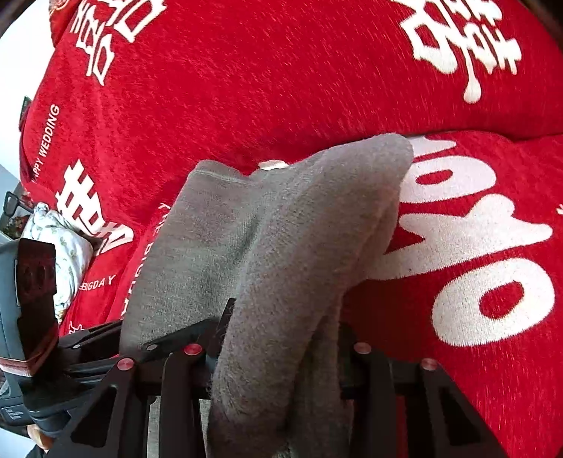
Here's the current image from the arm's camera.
**Question:** Estimate depth: pixel (169,133).
A. 16.8 centimeters
B. 27.4 centimeters
C. 72.6 centimeters
D. 44.6 centimeters
**Answer:** B

**Question:** What's the camera's distance to pixel (210,219)?
A. 17.5 centimeters
B. 32.2 centimeters
**Answer:** A

**Question:** Checking: how far is pixel (116,172) from my camera right now?
A. 34.1 centimeters
B. 15.6 centimeters
**Answer:** A

**Question:** If I'm looking through this camera, how far away is pixel (337,388)?
A. 6.3 centimeters
B. 9.7 centimeters
**Answer:** A

**Question:** How far does the camera sit from pixel (153,97)?
A. 45.4 centimeters
B. 24.5 centimeters
**Answer:** B

**Question:** pixel (283,93) further than 33 centimeters from cam
A. Yes
B. No
**Answer:** B

